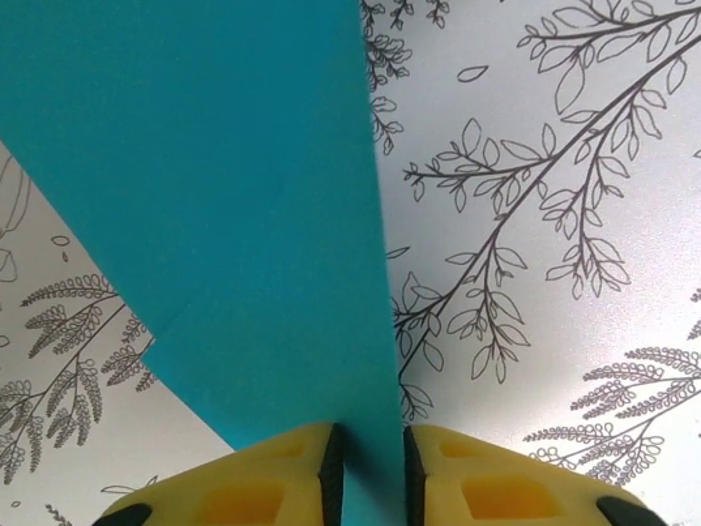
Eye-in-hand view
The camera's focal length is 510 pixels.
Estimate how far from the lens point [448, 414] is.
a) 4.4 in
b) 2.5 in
a)
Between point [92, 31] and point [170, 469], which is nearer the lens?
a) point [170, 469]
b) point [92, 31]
b)
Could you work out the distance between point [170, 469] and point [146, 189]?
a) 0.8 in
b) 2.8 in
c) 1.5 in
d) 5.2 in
b)
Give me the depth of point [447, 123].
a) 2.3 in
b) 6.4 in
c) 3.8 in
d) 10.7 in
c)
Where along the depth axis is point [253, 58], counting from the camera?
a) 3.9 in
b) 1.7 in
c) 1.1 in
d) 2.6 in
a)
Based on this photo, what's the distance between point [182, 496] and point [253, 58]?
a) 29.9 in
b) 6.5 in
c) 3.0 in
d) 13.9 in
c)
